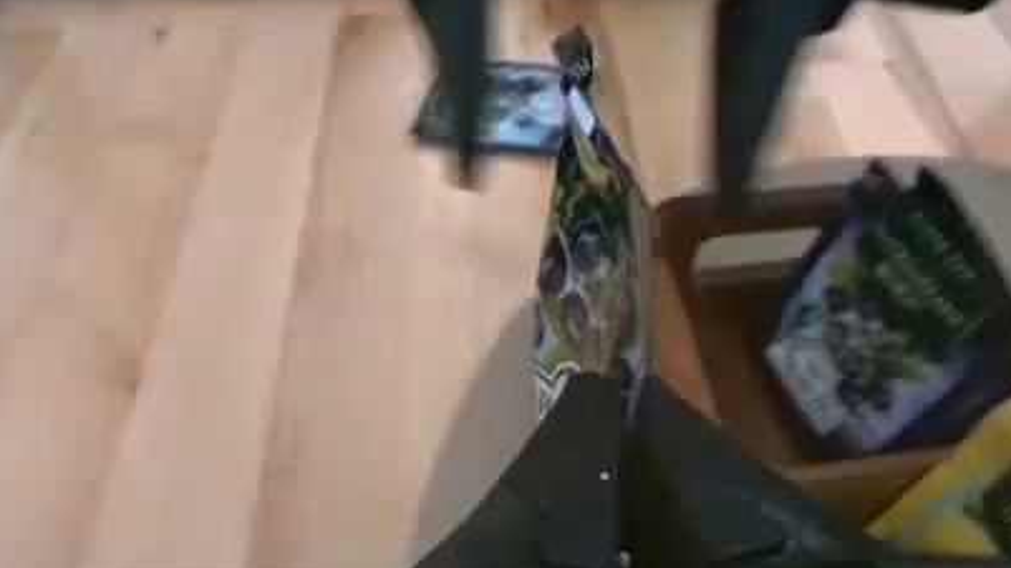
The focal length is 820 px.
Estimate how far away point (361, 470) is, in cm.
25.3
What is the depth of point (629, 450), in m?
0.09
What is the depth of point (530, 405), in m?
0.27
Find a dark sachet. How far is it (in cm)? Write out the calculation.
Location: (901, 342)
Endpoints: (788, 390), (990, 249)
Size in pixels = √((990 − 788)² + (390 − 249)²) = 246 px
Actual size ≈ 6.4 cm
Depth = focal length × actual size / size in pixels = 820 × 6.4 / 246 = 21.3 cm
